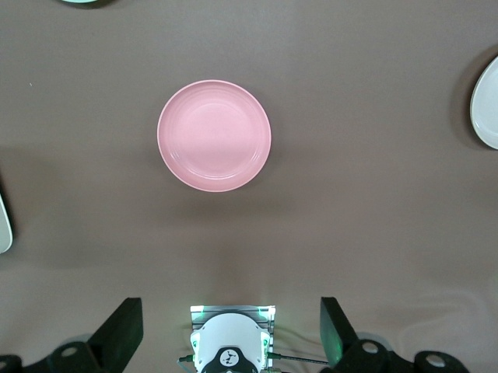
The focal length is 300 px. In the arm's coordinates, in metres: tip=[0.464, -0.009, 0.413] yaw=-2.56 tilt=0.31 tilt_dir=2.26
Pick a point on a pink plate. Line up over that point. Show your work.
Pink plate: at (213, 127)
Where the gripper would land: (236, 135)
Error right in the image ≈ -0.040 m
Error up in the image ≈ 0.014 m
Image right, in the arm's axes = (cos(yaw), sin(yaw)) = (cos(-2.56), sin(-2.56)) = (-0.836, -0.549)
Image up, in the arm's axes = (-sin(yaw), cos(yaw)) = (0.549, -0.836)
Move = error right · image right + error up · image up = -0.040 · (-0.836, -0.549) + 0.014 · (0.549, -0.836) = (0.041, 0.010) m
Goal = tip + move = (0.464, -0.009) + (0.041, 0.010) = (0.505, 0.001) m
Distance to move = √(0.041² + 0.010²) = 0.042 m
Lined up before the move (within 0.02 m)? 0.042 ≥ 0.02, so no
